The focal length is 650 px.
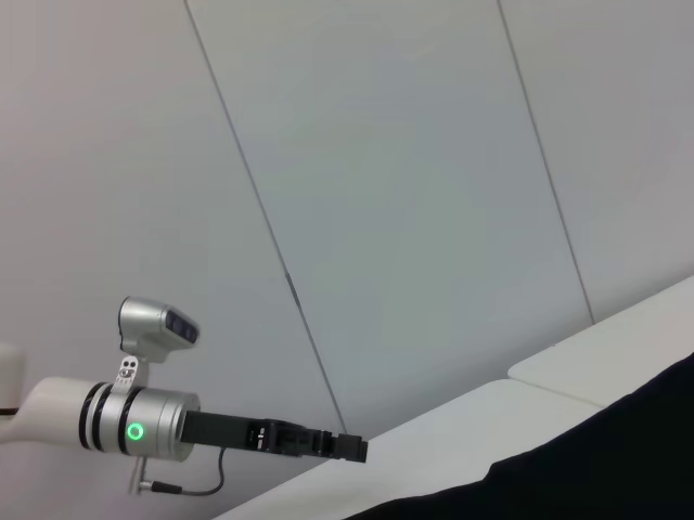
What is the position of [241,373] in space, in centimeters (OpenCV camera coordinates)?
(-14.0, 13.9, 82.2)

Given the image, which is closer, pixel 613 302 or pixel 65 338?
pixel 65 338

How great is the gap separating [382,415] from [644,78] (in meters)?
0.60

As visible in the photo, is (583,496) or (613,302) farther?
(613,302)

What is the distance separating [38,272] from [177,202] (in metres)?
0.17

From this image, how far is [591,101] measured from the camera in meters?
0.92

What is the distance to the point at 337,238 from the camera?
84.4 centimetres

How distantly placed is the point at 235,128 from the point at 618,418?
1.741ft

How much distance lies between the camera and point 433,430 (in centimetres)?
77.6

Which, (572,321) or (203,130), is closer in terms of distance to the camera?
(203,130)

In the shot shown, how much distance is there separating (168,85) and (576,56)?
0.55 meters

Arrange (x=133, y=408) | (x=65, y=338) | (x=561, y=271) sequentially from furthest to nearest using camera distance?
1. (x=561, y=271)
2. (x=65, y=338)
3. (x=133, y=408)

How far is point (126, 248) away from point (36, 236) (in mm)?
95

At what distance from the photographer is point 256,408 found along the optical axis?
2.720 ft

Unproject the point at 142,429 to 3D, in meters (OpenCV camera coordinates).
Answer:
(-0.171, 0.136, 0.536)

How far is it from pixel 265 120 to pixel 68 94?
22.0 cm

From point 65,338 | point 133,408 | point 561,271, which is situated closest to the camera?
point 133,408

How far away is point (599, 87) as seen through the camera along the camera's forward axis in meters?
0.93

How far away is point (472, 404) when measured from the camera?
81.1 cm

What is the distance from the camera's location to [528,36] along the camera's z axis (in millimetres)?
887

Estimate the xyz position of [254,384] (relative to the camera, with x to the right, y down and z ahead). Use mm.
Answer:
(-125, 153, 827)

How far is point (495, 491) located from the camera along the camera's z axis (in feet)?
1.95

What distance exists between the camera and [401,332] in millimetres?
878
